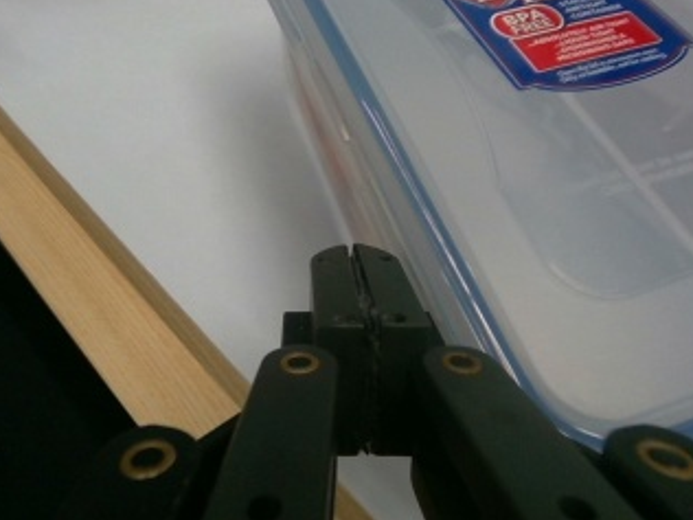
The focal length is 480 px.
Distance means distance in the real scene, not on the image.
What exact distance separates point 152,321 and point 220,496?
0.429 feet

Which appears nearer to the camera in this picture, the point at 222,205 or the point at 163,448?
the point at 163,448

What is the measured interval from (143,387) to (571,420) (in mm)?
135

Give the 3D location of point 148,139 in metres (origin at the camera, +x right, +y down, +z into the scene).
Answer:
(-0.087, -0.053, 0.202)

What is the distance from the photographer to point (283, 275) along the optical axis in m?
0.176

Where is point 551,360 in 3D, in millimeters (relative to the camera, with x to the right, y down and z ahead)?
(65, 32, 158)

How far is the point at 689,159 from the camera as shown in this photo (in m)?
0.201

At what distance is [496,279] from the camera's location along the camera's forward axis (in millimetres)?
172

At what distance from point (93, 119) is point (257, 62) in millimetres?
81

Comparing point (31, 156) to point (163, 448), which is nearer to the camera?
point (163, 448)

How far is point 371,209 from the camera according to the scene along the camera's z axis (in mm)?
176

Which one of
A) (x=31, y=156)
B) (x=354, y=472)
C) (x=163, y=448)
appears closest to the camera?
(x=163, y=448)

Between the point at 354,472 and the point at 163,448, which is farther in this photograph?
the point at 354,472

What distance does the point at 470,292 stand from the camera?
0.544ft

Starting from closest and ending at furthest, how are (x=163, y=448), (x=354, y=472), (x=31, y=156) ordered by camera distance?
(x=163, y=448) < (x=354, y=472) < (x=31, y=156)

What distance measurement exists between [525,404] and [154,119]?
0.198 m

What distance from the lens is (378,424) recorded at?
0.263ft

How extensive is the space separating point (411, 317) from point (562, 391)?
0.301ft

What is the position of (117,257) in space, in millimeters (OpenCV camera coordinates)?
(-88, -1, 178)

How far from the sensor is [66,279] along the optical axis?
0.175 metres

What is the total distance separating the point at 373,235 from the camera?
0.177m

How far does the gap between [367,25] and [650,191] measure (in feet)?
0.446

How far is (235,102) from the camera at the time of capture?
21.6cm
